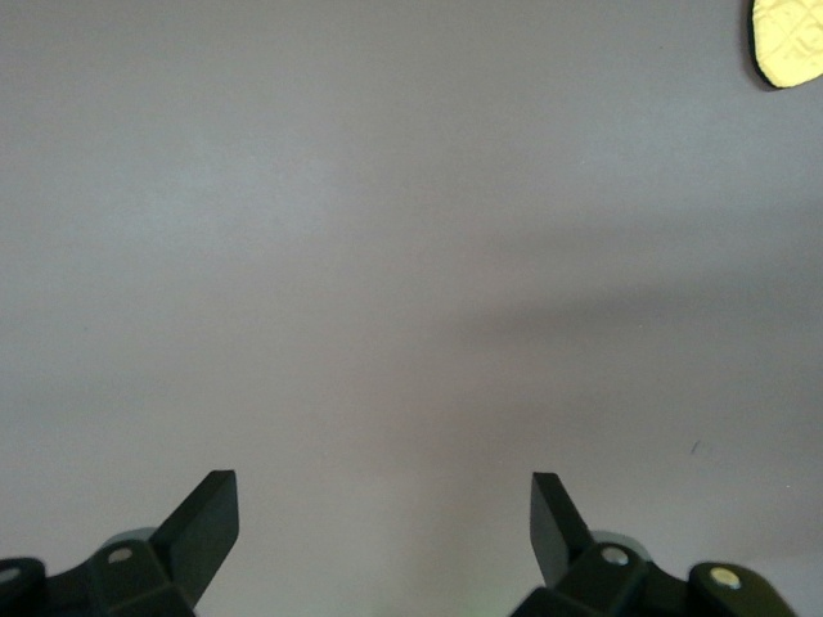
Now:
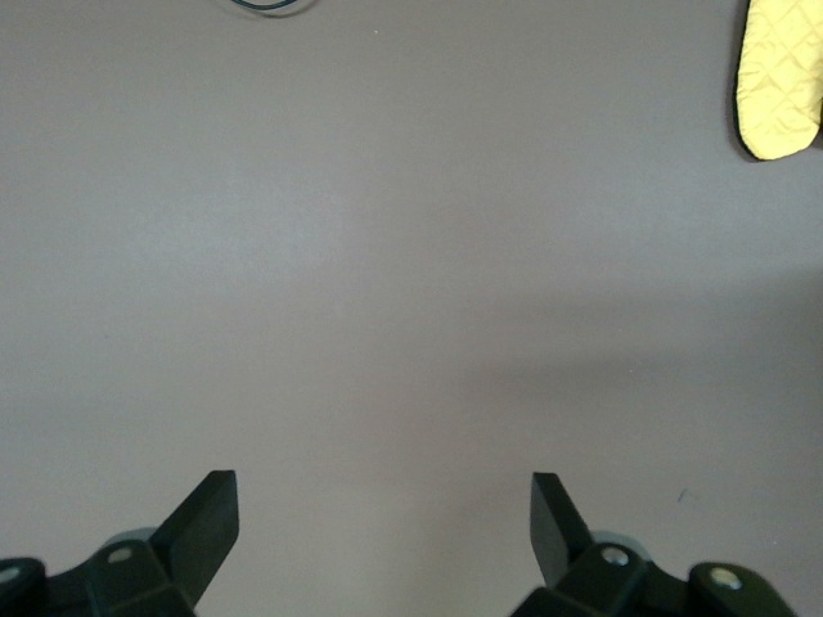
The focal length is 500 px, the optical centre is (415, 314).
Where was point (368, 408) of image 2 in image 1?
[368, 383]
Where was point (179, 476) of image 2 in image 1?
[179, 465]
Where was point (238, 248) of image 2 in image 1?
[215, 225]
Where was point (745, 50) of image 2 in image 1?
out of view
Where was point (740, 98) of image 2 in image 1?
[756, 18]
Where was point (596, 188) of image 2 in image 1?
[598, 132]
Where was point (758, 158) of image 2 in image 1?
[775, 86]
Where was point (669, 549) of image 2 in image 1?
[683, 501]
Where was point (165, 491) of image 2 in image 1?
[167, 482]
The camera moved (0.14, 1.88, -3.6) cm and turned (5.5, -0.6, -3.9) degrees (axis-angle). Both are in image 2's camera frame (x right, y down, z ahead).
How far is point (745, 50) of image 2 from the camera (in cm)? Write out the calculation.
Same point in image 1: out of view, so can't triangulate
Estimated depth ~ 57.0 cm
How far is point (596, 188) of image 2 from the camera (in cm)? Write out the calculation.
Same point in image 1: (598, 132)
Lens distortion: small
Without the rotation = (598, 132) rotated by (-5.5, 0.6, 3.9) degrees = (609, 197)
Parallax in x = 609 - 596 = 13 px
Pixels from centre = 609 - 415 = 194 px
Depth = (focal length * move right - pixels from centre * move ahead) / parallax = (500 * 0.14 - 194 * (-3.6)) / 13 = (70 - (-698.4)) / 13 = 768.4 / 13 = 59.1 cm
